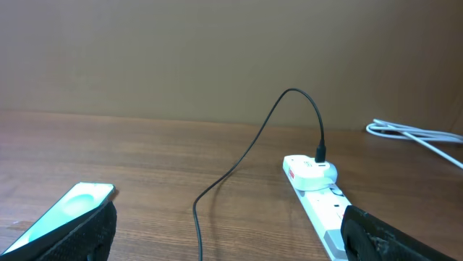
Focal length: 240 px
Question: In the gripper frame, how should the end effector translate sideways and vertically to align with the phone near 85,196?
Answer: In the tool frame, pointing the fingers straight at the phone near 85,196 calls for a shift of 22.2cm left and 16.9cm down.

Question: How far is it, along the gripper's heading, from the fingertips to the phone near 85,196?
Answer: The along-axis distance from the fingertips to the phone near 85,196 works out to 20.9cm.

